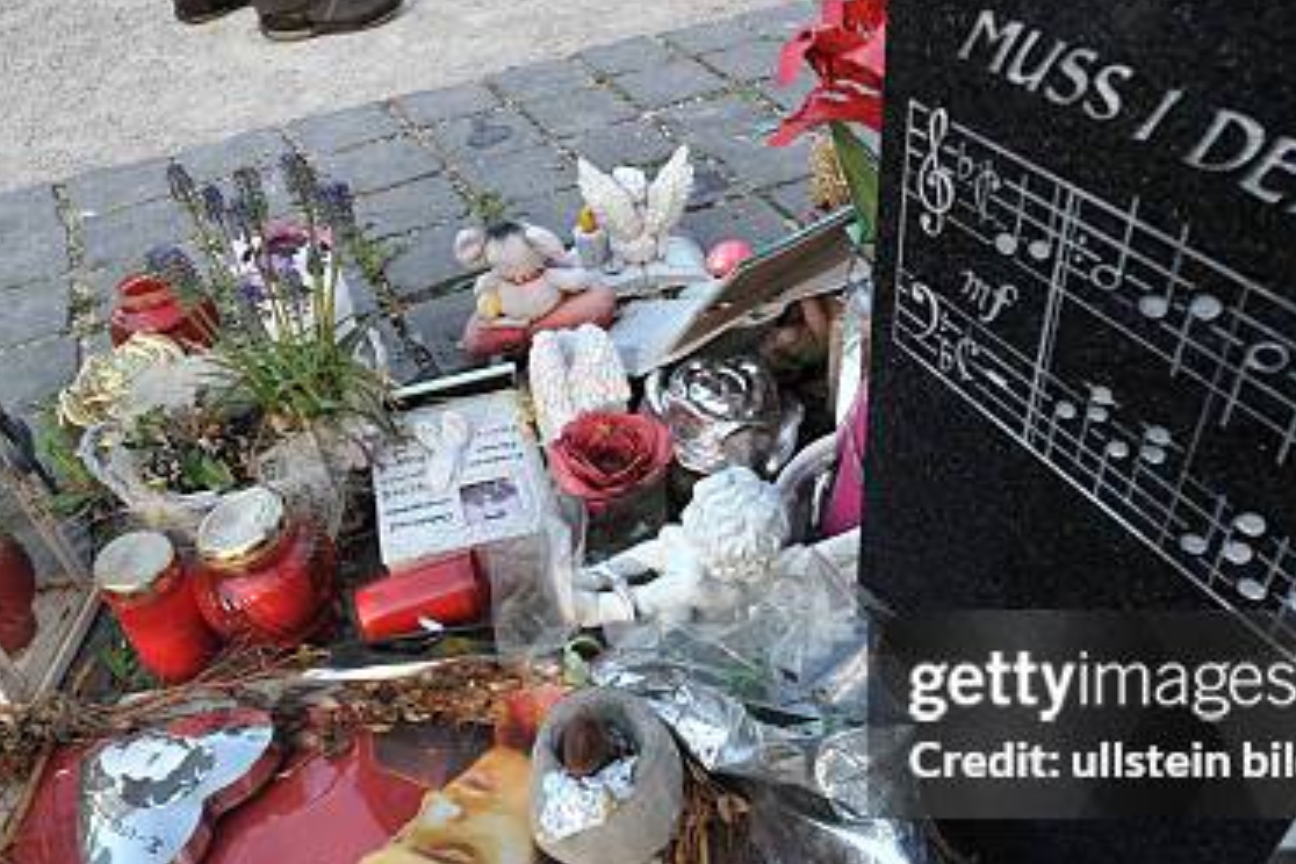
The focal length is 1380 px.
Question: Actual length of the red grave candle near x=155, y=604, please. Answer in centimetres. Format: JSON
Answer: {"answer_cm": 10.2}

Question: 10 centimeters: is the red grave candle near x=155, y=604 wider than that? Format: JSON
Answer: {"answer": false}

